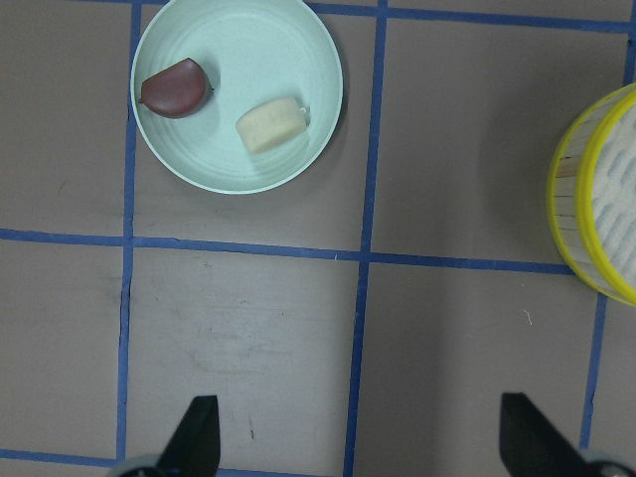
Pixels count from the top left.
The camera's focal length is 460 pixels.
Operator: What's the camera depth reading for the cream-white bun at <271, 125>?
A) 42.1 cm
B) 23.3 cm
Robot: A) 42.1 cm
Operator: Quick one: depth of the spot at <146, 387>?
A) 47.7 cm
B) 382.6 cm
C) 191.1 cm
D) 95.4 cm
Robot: A) 47.7 cm
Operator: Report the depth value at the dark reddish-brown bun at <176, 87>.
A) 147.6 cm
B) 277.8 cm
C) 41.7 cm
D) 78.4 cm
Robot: C) 41.7 cm
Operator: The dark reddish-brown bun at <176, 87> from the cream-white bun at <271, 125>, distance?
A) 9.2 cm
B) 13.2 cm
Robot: A) 9.2 cm
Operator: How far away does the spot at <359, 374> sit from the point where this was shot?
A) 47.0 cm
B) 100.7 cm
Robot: A) 47.0 cm
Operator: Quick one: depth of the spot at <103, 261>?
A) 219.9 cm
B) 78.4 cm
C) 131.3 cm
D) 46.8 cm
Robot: D) 46.8 cm
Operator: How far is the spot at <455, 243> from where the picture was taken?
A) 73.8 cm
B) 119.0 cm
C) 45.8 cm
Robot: C) 45.8 cm
